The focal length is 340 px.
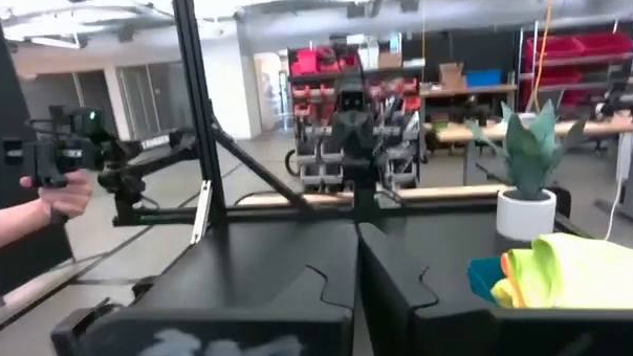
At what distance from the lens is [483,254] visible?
1.842ft

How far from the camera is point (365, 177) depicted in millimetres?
776

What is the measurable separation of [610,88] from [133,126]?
5.358 meters

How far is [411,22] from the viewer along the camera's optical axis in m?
4.572

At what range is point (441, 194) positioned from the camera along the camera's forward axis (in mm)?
822

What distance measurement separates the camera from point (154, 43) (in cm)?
473.3

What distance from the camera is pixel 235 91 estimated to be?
4.941m

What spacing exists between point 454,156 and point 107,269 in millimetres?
3558

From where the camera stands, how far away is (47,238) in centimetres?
242.7

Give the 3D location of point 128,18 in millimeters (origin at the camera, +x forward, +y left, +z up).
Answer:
(4629, 2565, 2178)

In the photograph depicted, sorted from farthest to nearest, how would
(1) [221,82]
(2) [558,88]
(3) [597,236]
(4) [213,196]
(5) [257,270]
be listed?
(1) [221,82] → (2) [558,88] → (3) [597,236] → (4) [213,196] → (5) [257,270]

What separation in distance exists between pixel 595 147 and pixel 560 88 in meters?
1.207

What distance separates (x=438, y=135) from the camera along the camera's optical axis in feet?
7.174

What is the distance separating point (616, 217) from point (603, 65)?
6.136 feet

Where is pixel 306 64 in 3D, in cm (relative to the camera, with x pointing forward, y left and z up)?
(247.5, 7.3, 82.8)

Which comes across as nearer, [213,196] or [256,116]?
[213,196]

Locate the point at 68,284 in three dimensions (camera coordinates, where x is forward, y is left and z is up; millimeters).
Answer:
(2255, 1648, -707)

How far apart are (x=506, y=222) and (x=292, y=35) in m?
4.709

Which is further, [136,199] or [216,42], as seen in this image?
[216,42]

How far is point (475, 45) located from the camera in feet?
13.878

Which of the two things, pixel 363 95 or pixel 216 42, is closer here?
pixel 363 95

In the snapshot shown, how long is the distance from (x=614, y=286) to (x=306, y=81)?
88.45 inches

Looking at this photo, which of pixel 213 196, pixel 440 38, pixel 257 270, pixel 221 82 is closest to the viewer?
pixel 257 270
